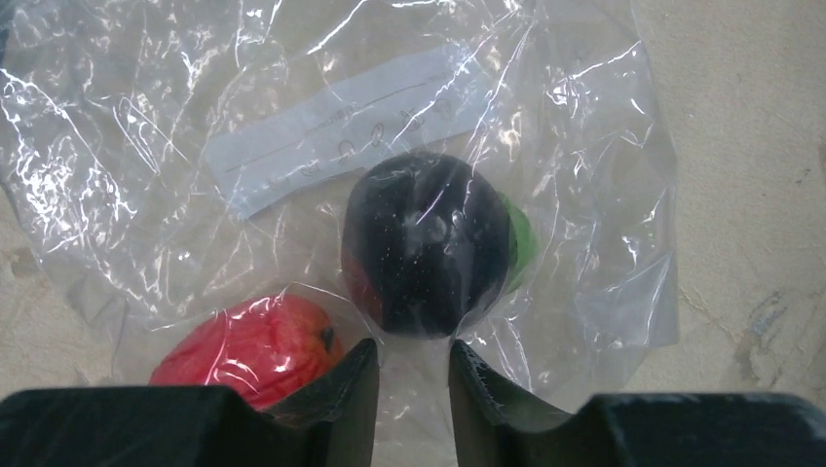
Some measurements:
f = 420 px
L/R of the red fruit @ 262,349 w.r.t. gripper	left
